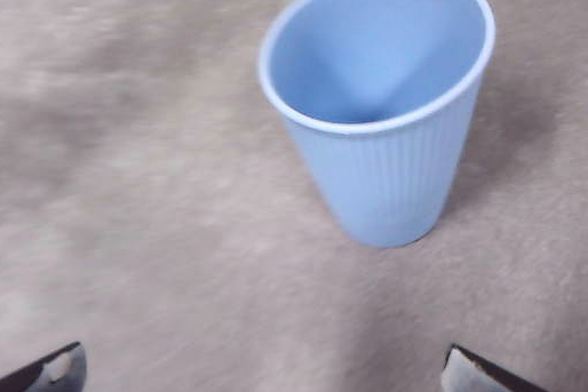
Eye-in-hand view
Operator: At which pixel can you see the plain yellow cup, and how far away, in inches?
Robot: The camera can't see the plain yellow cup from here.
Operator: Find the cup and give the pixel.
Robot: (383,134)
